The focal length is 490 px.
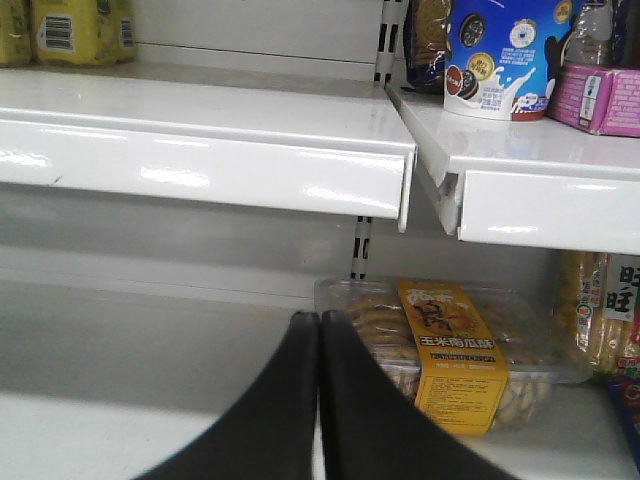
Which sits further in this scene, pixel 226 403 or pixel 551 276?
pixel 551 276

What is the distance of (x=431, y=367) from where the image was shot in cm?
40.7

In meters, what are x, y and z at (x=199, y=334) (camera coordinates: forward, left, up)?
(0.585, 0.141, -0.130)

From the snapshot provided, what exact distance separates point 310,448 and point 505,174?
15.7 centimetres

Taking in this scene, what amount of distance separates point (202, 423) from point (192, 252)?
0.238 meters

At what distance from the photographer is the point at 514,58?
29.6cm

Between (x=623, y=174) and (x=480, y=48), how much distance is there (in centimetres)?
13.8

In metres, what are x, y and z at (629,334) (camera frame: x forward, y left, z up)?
(0.528, -0.328, -0.117)

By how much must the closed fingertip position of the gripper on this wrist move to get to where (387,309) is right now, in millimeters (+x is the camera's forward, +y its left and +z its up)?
(373, -68, -55)

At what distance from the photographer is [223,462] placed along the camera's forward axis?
6.1cm

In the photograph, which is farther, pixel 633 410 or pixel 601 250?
pixel 633 410

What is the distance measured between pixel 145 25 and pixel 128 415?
39.7 centimetres

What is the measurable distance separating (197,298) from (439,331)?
34.0cm

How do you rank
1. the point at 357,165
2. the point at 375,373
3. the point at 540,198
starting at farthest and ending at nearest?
the point at 357,165 → the point at 540,198 → the point at 375,373

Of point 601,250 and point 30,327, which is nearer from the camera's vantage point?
point 601,250

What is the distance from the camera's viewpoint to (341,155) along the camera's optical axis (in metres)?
0.219

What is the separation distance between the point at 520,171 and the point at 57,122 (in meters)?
0.203

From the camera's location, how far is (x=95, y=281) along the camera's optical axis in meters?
0.660

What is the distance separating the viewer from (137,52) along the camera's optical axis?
0.545 m

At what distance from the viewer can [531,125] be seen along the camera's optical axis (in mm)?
302

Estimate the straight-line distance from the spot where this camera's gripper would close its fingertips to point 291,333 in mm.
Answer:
20

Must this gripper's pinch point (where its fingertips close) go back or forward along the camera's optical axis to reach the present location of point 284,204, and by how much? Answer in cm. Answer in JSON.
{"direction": "forward", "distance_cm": 10.2}

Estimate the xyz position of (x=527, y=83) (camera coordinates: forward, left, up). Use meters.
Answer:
(0.303, -0.126, 0.085)

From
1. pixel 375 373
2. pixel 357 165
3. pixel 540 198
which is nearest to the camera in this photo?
pixel 375 373

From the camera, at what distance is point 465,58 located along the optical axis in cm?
31.1

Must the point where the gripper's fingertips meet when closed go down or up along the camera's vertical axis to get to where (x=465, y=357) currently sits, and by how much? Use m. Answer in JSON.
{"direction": "down", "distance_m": 0.082}

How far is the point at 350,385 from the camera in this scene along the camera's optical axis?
0.273ft
